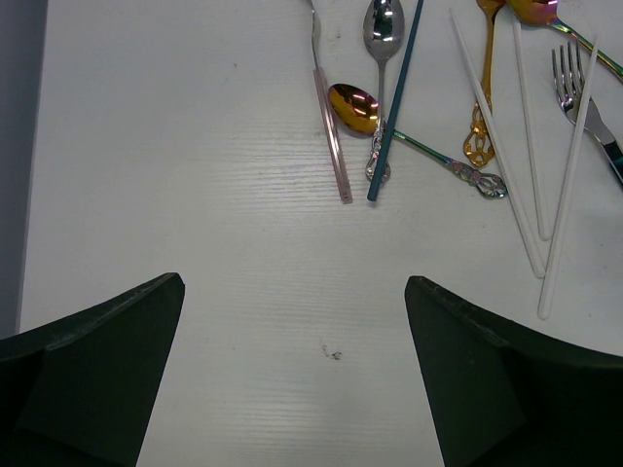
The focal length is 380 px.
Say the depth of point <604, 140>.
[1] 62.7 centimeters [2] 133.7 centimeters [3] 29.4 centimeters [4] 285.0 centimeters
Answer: 3
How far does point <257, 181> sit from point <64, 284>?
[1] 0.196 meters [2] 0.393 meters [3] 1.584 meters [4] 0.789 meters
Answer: 1
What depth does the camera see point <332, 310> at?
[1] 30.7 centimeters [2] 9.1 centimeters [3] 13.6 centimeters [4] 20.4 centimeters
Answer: 1
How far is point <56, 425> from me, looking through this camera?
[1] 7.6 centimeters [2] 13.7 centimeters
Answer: 1
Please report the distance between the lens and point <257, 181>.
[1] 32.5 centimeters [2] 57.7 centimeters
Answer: 1
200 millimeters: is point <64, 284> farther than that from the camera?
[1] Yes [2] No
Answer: 1
